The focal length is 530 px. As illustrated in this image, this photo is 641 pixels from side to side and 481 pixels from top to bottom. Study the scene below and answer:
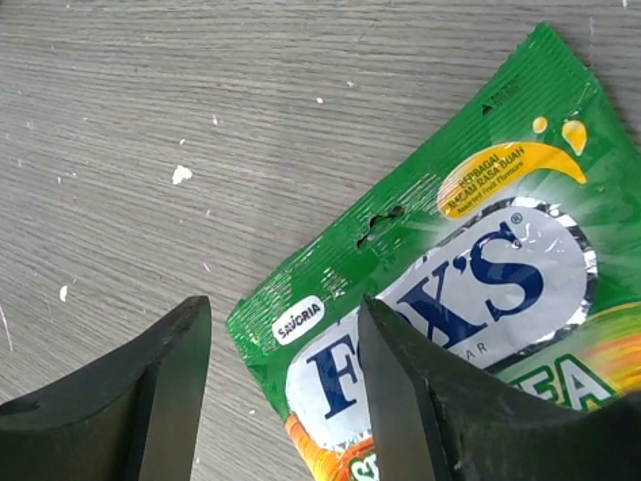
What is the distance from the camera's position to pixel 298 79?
17.3 cm

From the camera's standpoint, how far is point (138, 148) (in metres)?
0.22

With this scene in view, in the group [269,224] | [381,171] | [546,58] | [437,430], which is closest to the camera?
[437,430]

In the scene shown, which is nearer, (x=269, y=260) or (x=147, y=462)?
(x=147, y=462)

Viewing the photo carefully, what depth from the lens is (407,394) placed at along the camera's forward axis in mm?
89

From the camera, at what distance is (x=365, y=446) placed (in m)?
0.15

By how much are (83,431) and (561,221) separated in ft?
0.34

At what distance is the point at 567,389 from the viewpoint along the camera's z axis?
0.12 metres

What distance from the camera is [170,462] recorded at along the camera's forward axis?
100 millimetres

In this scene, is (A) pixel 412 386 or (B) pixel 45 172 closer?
(A) pixel 412 386

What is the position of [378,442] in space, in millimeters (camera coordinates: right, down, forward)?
(13, 45, 119)

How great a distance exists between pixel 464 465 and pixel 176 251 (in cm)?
17.1

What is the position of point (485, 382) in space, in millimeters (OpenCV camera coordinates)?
(26, 23, 86)

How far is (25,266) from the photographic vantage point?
27.7 cm

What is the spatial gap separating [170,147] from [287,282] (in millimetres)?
77

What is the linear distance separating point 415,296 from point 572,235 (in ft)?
0.13

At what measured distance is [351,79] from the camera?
0.534ft

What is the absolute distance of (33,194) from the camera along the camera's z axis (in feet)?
0.86

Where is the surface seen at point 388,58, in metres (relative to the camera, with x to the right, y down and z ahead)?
(0.019, -0.053, 0.156)

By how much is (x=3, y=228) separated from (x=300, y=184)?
198mm

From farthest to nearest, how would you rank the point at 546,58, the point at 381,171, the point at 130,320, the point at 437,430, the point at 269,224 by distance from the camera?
the point at 130,320 → the point at 269,224 → the point at 381,171 → the point at 546,58 → the point at 437,430

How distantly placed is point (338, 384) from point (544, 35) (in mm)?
105

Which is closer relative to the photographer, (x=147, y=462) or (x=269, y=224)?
(x=147, y=462)
